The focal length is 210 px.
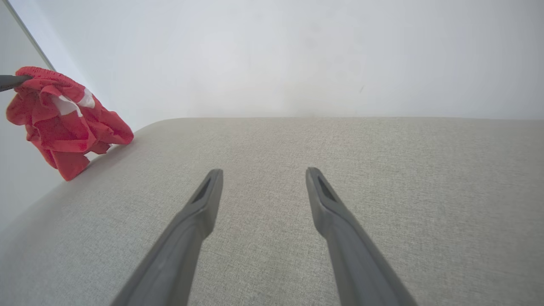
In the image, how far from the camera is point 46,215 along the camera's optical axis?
0.349 m

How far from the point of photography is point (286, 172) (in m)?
0.270

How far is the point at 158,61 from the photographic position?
2.213 feet

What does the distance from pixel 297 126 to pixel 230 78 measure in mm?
338

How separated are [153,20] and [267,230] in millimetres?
711

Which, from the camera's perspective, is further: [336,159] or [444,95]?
[444,95]

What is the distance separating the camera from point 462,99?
413mm

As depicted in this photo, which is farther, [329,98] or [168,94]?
[168,94]

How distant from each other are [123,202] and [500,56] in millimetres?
680

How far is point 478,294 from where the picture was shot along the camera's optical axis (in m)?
0.133

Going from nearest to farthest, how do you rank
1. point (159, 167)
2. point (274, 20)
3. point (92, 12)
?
point (159, 167)
point (274, 20)
point (92, 12)

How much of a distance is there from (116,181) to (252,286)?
1.061 ft

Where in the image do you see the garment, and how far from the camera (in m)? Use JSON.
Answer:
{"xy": [64, 118], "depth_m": 0.362}

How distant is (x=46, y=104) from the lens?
33.3cm

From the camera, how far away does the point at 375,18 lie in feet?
1.293

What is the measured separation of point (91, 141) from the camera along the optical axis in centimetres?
39.0

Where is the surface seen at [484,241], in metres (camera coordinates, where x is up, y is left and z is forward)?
(-0.056, -0.165, 0.155)

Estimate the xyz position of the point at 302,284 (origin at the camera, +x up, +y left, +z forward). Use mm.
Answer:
(-93, -24, 166)
